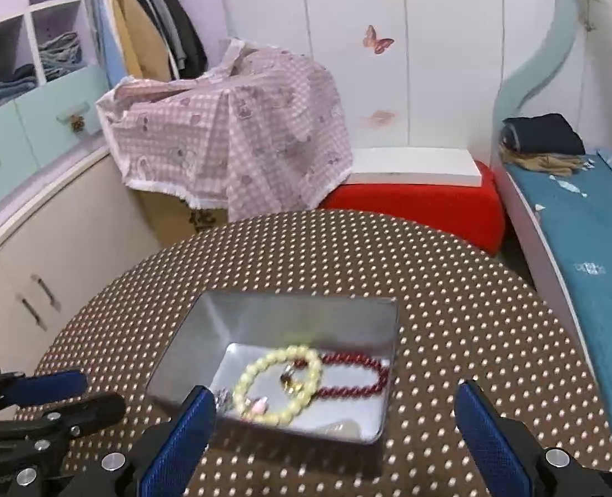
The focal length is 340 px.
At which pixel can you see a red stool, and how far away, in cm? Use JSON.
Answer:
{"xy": [416, 202], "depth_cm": 123.2}

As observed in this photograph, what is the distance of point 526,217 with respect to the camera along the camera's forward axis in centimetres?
94.3

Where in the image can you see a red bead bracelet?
(360,374)

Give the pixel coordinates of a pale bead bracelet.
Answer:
[277,388]

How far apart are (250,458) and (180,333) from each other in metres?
0.098

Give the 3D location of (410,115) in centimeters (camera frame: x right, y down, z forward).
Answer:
(43.9, -59.3, 138.2)

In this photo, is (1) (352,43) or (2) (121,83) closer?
(2) (121,83)

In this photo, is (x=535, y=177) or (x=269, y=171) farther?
(x=535, y=177)

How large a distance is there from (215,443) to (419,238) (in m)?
0.286

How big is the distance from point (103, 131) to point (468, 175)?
1.299 m

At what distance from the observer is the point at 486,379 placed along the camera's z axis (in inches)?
8.39

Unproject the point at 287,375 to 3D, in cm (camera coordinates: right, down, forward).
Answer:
(-1.5, 9.5, 24.6)

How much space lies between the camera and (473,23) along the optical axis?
3.449 ft

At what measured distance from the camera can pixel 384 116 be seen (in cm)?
140.9

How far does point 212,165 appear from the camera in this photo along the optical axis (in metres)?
0.846

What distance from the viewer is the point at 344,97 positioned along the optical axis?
4.582 feet

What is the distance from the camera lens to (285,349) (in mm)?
264

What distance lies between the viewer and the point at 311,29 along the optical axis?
1.245 metres

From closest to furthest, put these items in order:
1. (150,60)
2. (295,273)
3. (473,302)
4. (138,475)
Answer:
1. (138,475)
2. (473,302)
3. (295,273)
4. (150,60)

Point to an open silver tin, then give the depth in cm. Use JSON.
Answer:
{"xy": [282, 302], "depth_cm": 23.1}

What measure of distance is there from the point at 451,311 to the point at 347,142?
1148mm
